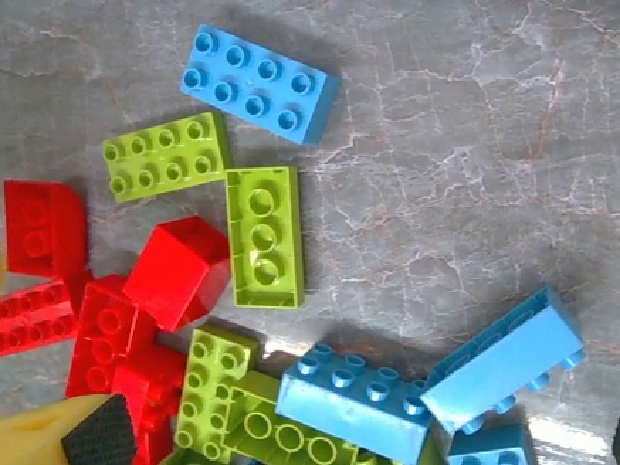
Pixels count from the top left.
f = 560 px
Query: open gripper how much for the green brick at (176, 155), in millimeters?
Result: 31
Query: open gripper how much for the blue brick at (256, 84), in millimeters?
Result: 30
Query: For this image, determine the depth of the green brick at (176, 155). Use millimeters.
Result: 262
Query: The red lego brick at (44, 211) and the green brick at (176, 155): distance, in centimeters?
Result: 7.7
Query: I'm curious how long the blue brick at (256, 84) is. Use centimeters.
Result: 6.7
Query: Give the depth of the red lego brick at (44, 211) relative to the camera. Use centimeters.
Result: 27.5
